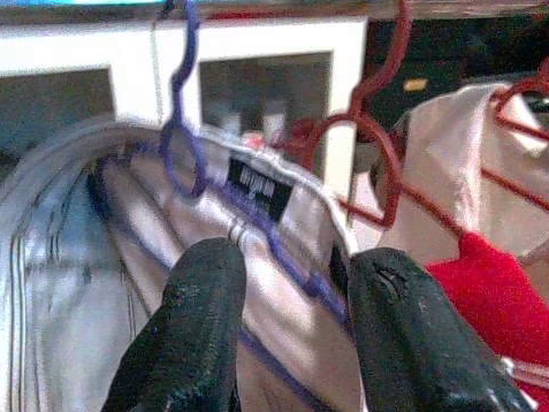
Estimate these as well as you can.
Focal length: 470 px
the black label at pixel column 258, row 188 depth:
0.214 metres
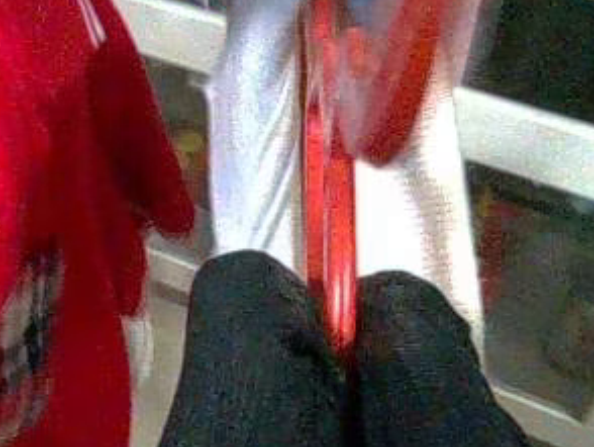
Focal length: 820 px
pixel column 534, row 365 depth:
0.943 metres
